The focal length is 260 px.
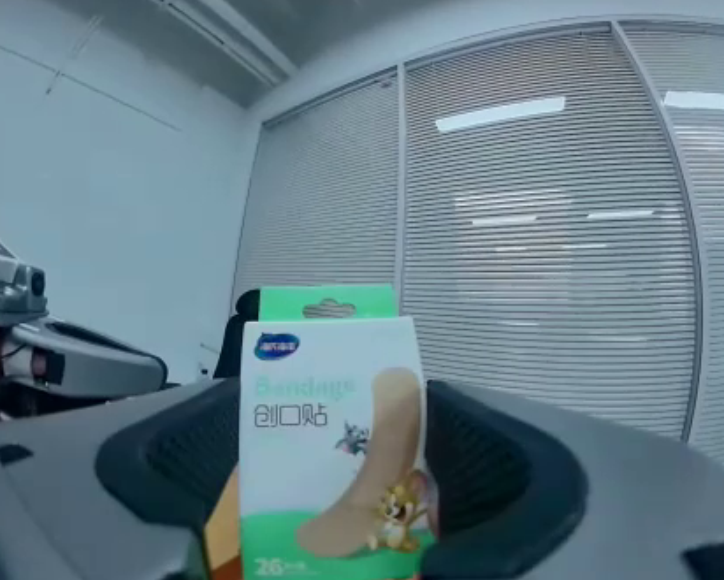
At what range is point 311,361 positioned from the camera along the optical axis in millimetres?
91

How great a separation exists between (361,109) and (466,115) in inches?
23.49

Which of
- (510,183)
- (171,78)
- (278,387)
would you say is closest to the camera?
(278,387)

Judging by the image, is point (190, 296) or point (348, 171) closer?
point (348, 171)

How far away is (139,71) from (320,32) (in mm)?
1391

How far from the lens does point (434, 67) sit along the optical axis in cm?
105.5

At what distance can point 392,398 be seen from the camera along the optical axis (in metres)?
0.092

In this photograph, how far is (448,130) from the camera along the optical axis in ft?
3.319

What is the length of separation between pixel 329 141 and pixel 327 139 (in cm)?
2.0

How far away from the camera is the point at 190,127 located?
4.691ft

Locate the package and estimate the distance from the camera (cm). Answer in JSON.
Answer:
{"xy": [327, 438], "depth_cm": 8.2}

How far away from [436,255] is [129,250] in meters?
1.669

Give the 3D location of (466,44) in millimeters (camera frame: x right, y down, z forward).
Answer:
(548, -1186, 951)

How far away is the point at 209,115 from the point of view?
1535 millimetres

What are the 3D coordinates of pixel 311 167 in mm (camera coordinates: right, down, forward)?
(-281, -693, 1389)

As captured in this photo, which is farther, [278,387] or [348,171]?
[348,171]

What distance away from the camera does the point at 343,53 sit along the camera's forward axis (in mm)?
1368

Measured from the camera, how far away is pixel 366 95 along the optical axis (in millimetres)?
1255
